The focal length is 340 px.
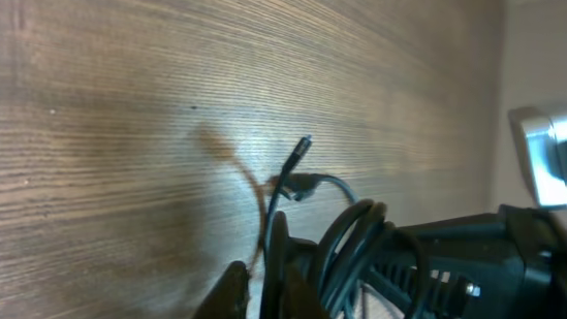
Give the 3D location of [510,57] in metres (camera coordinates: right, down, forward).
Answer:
(0.519, -0.234, 0.784)

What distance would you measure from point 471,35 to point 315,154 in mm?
481

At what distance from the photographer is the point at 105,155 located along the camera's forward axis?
0.537 feet

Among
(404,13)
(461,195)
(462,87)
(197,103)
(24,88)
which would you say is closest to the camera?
(24,88)

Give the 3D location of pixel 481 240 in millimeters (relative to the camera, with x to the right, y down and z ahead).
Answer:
(99, 40, 170)

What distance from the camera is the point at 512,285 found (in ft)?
0.48

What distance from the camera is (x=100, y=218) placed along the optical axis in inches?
6.46

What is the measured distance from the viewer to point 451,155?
0.57 meters

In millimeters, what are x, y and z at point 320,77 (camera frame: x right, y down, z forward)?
(32, -70, 290)

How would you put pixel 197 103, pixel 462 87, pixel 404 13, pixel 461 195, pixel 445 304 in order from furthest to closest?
pixel 461 195 → pixel 462 87 → pixel 404 13 → pixel 197 103 → pixel 445 304

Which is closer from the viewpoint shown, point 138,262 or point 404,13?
point 138,262

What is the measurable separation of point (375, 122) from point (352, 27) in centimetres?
10.3

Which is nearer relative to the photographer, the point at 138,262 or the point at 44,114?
the point at 44,114

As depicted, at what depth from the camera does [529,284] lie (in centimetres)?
14.5

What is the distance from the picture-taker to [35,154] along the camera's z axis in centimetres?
14.2

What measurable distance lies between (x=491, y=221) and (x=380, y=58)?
0.23 m

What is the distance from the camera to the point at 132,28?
169mm

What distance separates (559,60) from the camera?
0.73 m

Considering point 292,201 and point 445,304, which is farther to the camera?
point 292,201

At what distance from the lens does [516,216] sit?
18.4 centimetres

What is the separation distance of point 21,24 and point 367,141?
0.30 metres

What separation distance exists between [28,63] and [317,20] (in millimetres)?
213

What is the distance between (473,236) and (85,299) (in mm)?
200
